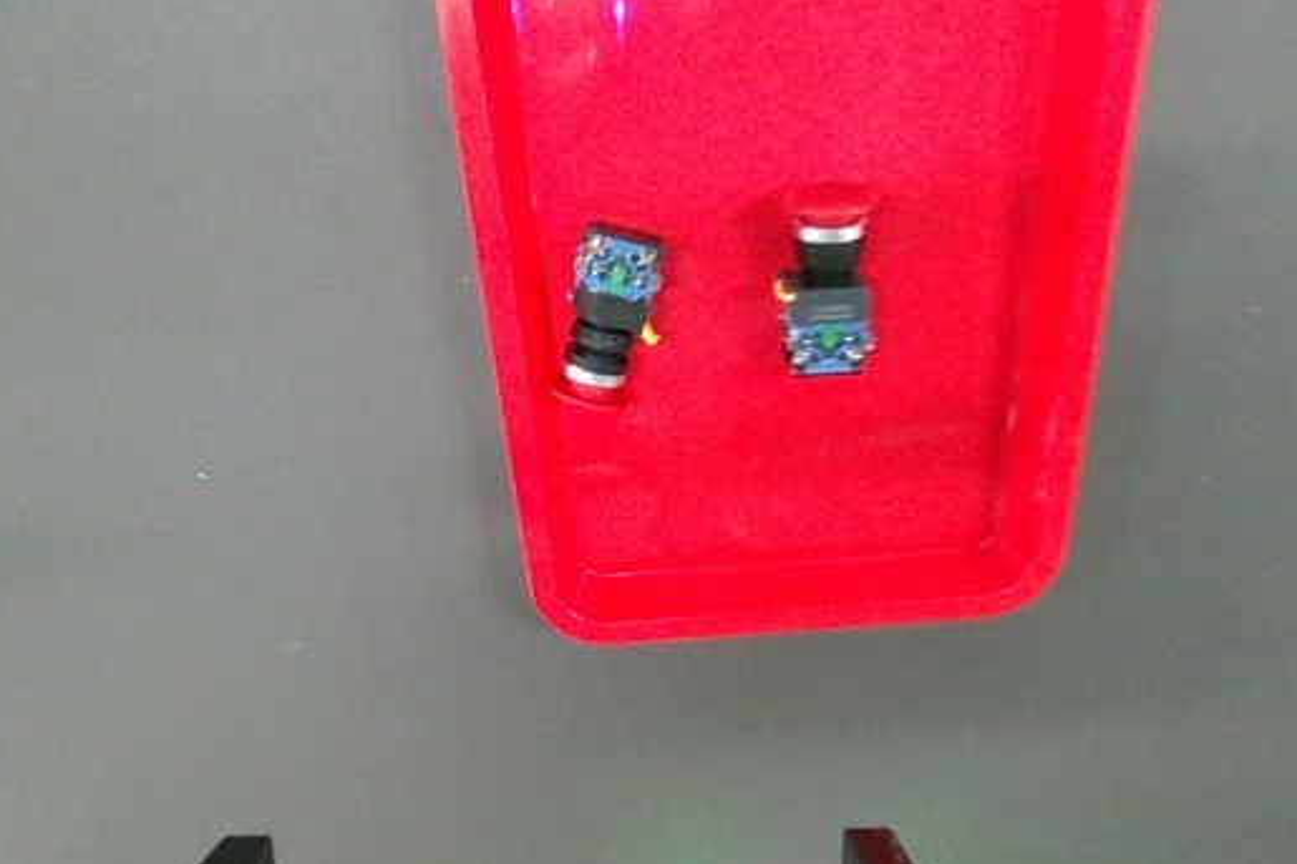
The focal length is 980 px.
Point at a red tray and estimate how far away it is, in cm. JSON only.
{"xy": [658, 69], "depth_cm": 39.4}
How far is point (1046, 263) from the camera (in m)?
0.430
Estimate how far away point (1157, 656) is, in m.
0.543
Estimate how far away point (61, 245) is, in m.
0.431
